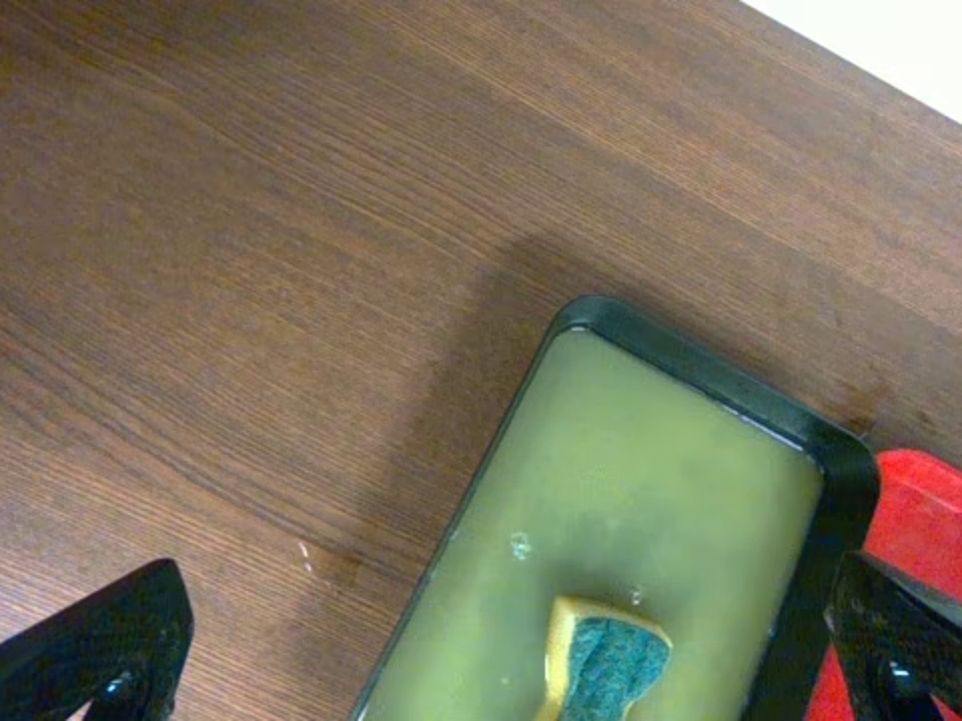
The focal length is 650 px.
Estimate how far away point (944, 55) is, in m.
0.41
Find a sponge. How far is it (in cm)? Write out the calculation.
Position in the image: (608, 647)
Opposite edges: (546, 657), (659, 673)
Apparent span = √((659 − 546)² + (673 − 657)²) = 114 px
Physical span ≈ 5.3 cm
Depth = focal length × physical span / apparent span = 650 × 5.3 / 114 = 30.2 cm
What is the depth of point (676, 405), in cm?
35.7
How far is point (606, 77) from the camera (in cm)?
40.2
